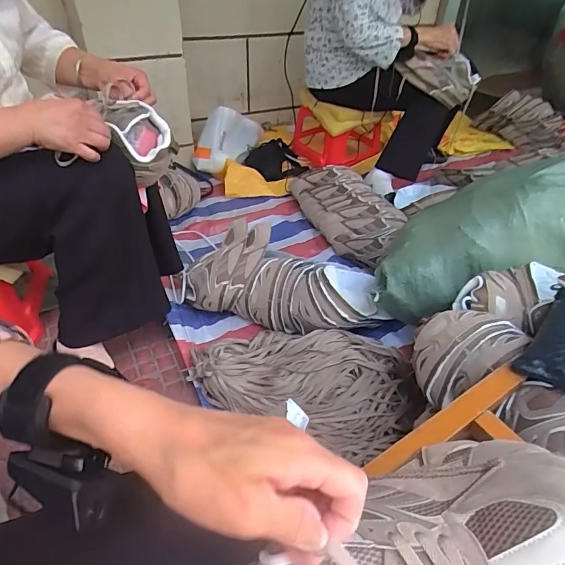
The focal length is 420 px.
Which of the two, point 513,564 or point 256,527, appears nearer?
point 256,527

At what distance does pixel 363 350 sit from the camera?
2.942 ft

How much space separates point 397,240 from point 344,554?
0.903m

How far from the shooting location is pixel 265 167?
5.899 feet

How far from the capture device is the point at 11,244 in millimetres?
728

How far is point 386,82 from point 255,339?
1077mm

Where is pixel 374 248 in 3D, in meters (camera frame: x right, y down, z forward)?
(0.265, -0.098, 1.210)

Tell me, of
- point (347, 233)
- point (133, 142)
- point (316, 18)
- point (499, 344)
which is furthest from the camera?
point (316, 18)

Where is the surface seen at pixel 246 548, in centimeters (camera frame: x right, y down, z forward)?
(-2.7, 20.1, 31.6)

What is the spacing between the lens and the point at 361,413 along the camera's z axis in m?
0.821

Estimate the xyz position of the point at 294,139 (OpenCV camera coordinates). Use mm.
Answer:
(58, -694, 2033)

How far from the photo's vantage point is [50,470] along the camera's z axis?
236 millimetres

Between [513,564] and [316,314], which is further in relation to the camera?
[316,314]

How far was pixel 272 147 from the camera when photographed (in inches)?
70.70

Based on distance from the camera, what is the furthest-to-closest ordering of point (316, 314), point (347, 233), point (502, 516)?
point (347, 233), point (316, 314), point (502, 516)

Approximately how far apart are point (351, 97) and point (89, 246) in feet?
4.003

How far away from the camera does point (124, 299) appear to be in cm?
83.6

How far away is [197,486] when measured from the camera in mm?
192

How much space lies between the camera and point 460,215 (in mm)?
969

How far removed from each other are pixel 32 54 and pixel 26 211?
1.055 ft

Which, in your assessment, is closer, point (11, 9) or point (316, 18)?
point (11, 9)

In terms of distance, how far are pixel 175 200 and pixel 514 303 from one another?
1.024m

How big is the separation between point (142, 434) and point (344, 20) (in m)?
1.489
